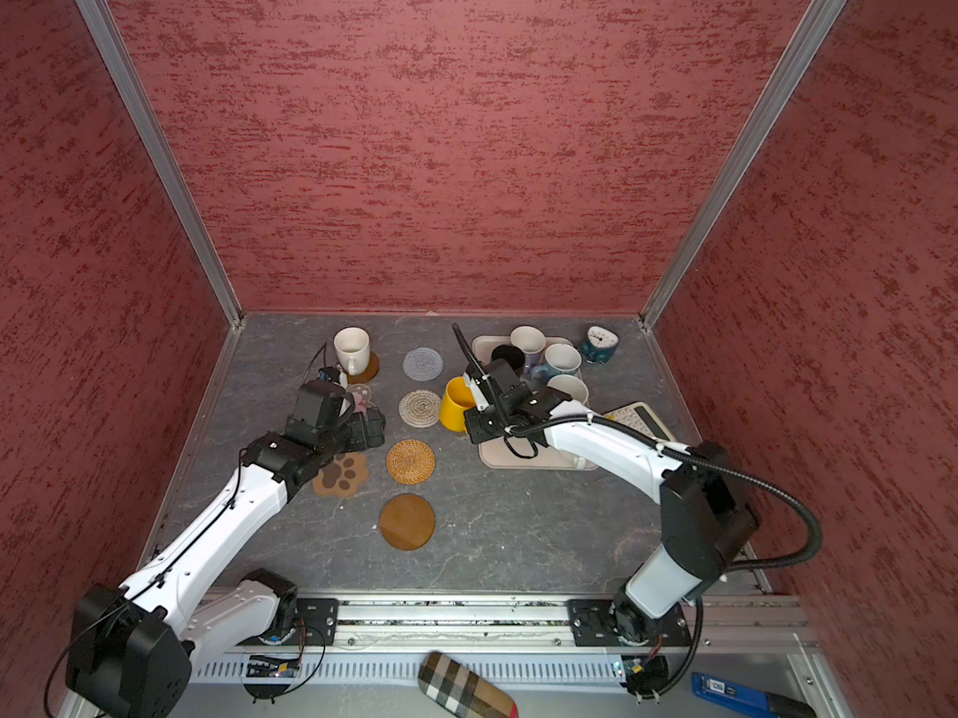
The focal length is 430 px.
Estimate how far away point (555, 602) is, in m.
0.788
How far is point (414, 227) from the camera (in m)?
1.044
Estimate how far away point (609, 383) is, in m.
1.097
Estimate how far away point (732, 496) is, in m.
0.472
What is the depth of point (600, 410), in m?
1.032
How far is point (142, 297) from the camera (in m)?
0.873
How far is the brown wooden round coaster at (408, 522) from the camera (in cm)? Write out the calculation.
True size ≈ 11.3 cm
Edges: (379, 522), (436, 522)
Size in pixels = 436 - 379 = 57 px
Distance = focal length × true size / size in pixels = 430 × 11.3 / 57 = 85.2 cm
